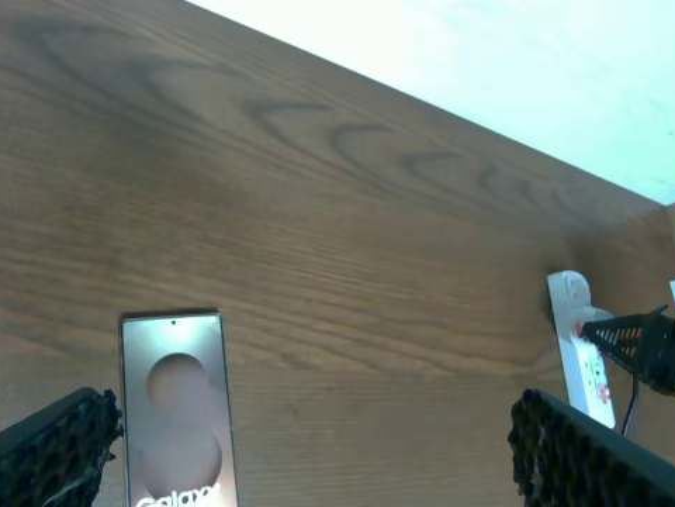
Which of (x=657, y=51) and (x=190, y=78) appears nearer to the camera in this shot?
(x=190, y=78)

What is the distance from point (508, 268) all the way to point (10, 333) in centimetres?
54.5

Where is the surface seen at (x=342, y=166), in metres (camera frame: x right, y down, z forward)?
(0.005, -0.094, 0.500)

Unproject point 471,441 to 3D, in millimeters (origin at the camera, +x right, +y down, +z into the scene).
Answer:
(142, 200, 490)

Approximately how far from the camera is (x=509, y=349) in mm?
564

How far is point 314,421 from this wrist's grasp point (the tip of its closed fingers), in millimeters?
323

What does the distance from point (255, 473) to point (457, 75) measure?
498 millimetres

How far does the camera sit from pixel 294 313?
41.7cm

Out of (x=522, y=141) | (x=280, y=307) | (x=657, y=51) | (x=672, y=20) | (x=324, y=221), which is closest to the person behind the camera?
(x=280, y=307)

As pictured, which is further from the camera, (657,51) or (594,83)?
(594,83)

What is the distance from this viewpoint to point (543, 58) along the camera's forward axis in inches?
21.68

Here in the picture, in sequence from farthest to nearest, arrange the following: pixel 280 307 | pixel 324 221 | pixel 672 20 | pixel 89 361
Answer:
pixel 672 20 > pixel 324 221 > pixel 280 307 > pixel 89 361

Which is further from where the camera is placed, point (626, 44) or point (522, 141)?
point (522, 141)

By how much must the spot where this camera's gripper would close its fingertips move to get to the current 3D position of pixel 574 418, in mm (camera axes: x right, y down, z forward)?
(46, -5, -15)

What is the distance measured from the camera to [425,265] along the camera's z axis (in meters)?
0.53

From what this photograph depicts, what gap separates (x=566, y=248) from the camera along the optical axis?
70.1cm

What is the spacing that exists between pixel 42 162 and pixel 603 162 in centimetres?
81.2

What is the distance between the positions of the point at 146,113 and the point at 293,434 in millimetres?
305

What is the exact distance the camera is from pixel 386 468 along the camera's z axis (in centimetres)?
42.4

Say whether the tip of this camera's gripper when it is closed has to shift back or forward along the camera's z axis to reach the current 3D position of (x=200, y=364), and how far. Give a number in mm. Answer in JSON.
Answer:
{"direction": "forward", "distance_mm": 253}

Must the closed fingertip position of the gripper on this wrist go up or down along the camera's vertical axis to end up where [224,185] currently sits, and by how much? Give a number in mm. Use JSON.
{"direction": "up", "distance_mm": 96}

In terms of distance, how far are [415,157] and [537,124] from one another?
23.2cm

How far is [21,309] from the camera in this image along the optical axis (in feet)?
0.99

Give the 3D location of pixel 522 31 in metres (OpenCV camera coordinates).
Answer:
(0.203, -0.244, 0.510)

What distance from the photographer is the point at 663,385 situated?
1.621 feet

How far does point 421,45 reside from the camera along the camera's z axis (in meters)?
0.52

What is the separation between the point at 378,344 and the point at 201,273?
0.19 m
